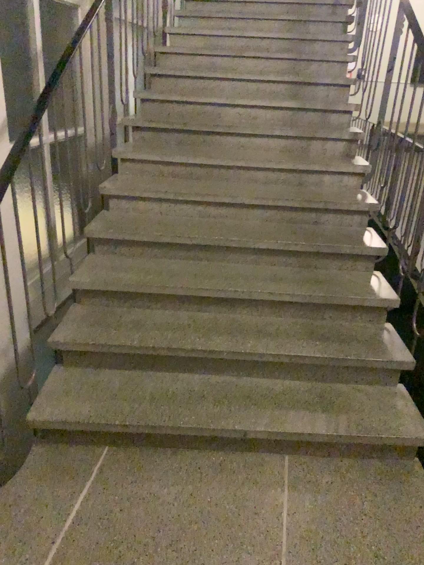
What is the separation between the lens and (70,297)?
240cm

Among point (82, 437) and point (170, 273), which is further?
point (170, 273)

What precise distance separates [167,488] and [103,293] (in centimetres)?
105

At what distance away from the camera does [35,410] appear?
6.22 feet

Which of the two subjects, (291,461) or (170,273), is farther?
(170,273)

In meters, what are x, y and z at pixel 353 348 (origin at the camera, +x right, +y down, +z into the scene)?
(0.66, 0.33, 2.17)

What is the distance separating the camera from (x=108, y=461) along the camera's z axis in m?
1.85

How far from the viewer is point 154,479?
1.78 m

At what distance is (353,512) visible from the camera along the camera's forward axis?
1.68 meters

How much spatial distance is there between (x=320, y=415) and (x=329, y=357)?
0.94 feet

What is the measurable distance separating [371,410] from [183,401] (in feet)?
2.60

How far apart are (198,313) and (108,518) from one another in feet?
3.10

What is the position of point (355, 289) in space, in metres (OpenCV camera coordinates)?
(0.72, 0.06, 2.35)

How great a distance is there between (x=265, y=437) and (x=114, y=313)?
35.5 inches

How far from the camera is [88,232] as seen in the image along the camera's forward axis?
8.46 feet

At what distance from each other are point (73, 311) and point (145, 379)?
524 mm

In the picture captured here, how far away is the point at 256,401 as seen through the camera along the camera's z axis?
6.57ft

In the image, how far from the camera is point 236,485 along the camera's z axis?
1.76 meters

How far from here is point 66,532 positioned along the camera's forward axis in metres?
1.54

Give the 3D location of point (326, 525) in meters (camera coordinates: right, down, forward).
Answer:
(0.40, 0.86, 1.63)
